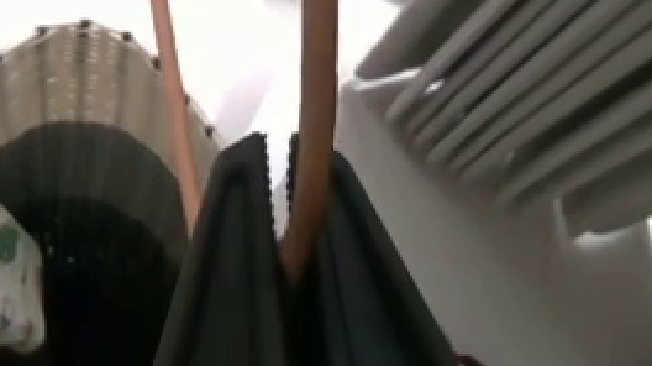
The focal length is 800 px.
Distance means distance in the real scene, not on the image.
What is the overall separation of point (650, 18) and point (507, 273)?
0.472 metres

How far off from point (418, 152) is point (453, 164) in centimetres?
5.2

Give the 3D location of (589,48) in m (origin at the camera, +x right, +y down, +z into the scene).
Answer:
(0.261, -0.136, 0.852)

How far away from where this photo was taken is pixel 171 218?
831 millimetres

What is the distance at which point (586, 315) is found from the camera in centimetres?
118.5

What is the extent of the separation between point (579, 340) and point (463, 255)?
201 millimetres

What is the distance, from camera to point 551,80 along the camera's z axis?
91.5 cm

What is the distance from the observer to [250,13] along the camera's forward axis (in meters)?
1.182

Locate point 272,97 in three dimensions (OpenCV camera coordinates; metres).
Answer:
(-0.078, -0.121, 1.141)

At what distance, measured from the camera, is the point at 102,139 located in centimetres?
77.8

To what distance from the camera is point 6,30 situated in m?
1.066

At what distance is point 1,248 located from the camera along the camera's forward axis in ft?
2.348

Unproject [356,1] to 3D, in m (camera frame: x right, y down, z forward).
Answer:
(0.042, -0.273, 1.223)

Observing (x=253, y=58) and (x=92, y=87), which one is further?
(x=253, y=58)

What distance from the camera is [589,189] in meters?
1.094

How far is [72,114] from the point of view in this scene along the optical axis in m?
0.743

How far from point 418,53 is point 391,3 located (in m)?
0.198

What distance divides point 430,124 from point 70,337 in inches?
21.37

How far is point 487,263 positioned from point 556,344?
145 millimetres
